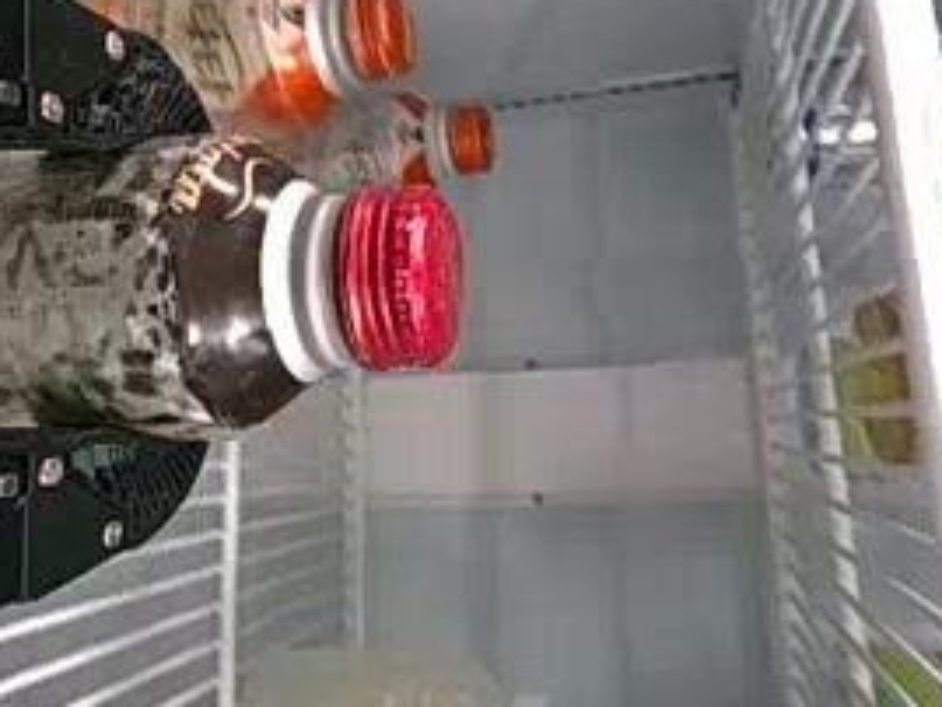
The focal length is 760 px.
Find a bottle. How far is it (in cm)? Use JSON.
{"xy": [138, 288], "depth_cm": 12.1}
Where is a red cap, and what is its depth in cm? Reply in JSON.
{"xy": [400, 260], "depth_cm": 12.4}
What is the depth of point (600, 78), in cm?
51.6
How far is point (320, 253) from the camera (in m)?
0.129
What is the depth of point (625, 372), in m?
0.507
